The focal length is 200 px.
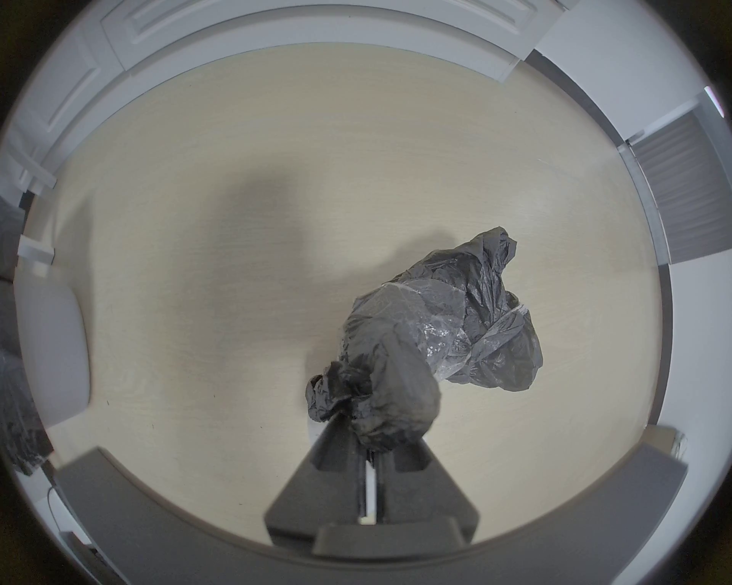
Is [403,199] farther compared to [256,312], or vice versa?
[403,199]

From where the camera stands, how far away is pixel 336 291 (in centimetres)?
15.3

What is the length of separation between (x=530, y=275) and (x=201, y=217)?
0.351 m

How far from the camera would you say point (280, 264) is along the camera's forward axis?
0.149 m

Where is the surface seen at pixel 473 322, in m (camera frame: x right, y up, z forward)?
(0.053, -0.015, 0.090)

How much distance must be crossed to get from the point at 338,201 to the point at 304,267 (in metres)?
0.066

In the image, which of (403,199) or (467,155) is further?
(467,155)

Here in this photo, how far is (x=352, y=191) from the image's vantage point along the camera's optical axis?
0.165 meters

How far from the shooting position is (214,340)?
5.23 inches

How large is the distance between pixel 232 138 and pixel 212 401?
10.20 inches

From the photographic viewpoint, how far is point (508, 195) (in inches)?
7.90

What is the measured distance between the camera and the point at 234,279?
5.56 inches

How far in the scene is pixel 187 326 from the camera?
0.425 feet

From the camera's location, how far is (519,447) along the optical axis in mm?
167

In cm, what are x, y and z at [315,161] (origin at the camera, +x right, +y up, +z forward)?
(-4.8, 12.5, 16.3)

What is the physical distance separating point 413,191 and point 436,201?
2.5 centimetres

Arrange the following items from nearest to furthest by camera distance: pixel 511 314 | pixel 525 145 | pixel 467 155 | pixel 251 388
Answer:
pixel 511 314
pixel 251 388
pixel 467 155
pixel 525 145

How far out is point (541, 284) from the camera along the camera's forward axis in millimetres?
194

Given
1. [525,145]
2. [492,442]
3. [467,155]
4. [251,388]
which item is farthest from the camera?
[525,145]

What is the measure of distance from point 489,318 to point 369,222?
0.394 ft

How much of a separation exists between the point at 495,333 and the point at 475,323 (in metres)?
0.013

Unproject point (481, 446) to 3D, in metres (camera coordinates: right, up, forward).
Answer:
(0.123, -0.164, 0.159)
